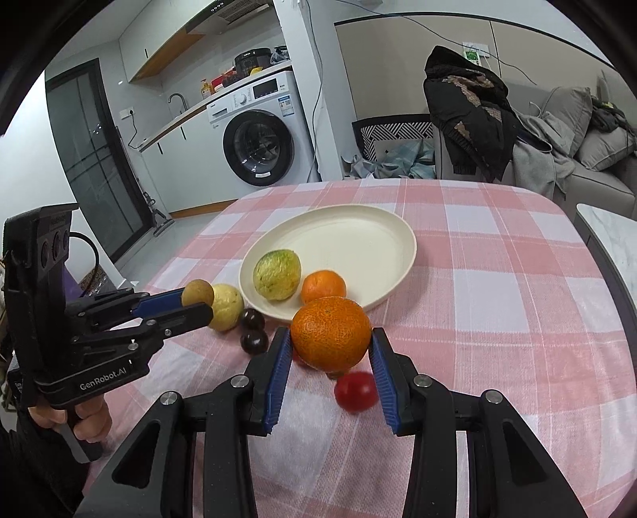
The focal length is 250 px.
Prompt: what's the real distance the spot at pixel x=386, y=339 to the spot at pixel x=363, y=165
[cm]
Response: About 136.5 centimetres.

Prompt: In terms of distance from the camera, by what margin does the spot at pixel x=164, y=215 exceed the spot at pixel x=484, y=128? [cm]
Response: About 139.4 centimetres.

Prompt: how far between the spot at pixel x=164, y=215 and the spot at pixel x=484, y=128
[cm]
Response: About 259.1 centimetres.

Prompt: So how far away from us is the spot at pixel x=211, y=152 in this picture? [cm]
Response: About 139.3 centimetres.

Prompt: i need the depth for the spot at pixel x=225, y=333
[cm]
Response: About 23.3 centimetres.

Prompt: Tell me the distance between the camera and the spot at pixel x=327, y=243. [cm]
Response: About 30.3 centimetres.

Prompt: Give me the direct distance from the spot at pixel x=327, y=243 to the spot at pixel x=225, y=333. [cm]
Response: About 16.1 centimetres.

